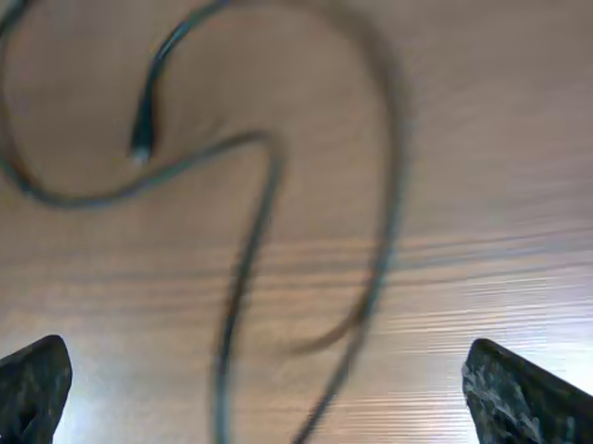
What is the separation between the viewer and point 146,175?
260mm

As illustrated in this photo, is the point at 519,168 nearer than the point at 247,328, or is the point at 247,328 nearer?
the point at 519,168

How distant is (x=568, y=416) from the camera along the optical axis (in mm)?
67

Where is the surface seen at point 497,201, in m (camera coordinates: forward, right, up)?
(0.228, 0.110, 0.011)

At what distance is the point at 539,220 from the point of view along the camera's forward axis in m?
0.225

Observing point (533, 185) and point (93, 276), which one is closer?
point (533, 185)

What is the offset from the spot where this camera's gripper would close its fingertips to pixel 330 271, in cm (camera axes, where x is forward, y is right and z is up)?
(14.8, 2.7, 0.5)

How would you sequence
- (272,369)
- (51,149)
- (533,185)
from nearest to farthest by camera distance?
(533,185)
(272,369)
(51,149)

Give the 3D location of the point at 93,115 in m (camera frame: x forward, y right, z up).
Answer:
(0.266, -0.141, 0.074)

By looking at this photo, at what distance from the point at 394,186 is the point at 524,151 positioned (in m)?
0.070

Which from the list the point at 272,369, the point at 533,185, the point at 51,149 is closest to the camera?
the point at 533,185

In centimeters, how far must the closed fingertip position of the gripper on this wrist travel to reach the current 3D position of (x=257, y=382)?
16.9

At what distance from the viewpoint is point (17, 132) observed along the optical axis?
10.86 inches

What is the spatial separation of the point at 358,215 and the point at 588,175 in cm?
12.0

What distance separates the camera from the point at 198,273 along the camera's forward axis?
0.255 meters

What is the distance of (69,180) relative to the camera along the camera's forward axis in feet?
0.884

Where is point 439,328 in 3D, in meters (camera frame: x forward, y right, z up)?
(0.233, 0.080, -0.060)

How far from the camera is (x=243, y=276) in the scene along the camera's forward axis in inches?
9.86

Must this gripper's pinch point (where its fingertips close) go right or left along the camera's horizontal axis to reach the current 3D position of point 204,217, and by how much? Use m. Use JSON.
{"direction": "left", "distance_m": 0.052}

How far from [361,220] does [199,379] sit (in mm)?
145

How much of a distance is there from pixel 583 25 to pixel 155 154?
254mm

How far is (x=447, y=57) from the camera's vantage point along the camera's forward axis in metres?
0.231

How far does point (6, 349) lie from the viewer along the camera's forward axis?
10.98 inches

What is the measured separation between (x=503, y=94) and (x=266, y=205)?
0.146 metres

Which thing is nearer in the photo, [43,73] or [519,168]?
[519,168]

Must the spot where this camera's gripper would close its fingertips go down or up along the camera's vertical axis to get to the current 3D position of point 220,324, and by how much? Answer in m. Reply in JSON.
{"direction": "down", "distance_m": 0.031}

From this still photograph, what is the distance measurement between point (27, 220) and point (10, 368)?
0.813 feet
